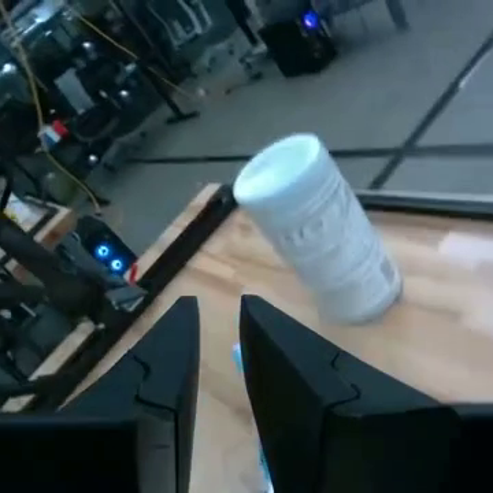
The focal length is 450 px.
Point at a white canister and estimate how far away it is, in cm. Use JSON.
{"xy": [293, 193], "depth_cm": 43.8}
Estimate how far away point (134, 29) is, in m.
4.83
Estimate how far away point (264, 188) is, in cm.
45.6
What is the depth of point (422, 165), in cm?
199.8
